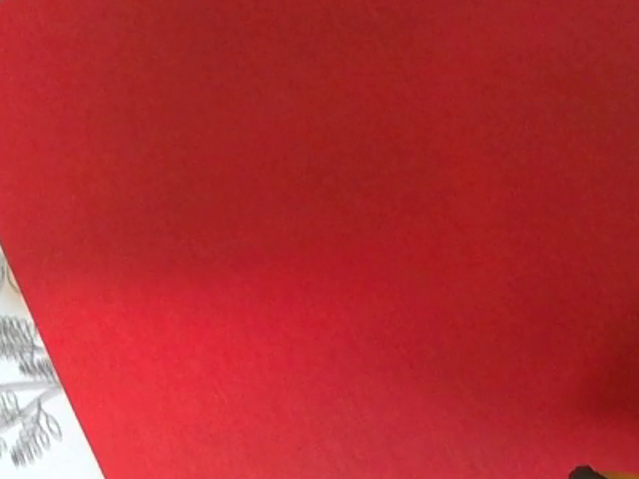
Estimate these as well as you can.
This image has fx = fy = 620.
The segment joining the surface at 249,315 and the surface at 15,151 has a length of 6.0 cm.
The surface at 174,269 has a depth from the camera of 12.2 cm.
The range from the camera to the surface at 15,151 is 12.5 cm.
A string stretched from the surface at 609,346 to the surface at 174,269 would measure 8.0 cm.
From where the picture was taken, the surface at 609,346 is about 11.0 cm away.
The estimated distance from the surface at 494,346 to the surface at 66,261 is 8.6 cm.
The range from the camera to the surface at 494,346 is 11.4 cm.
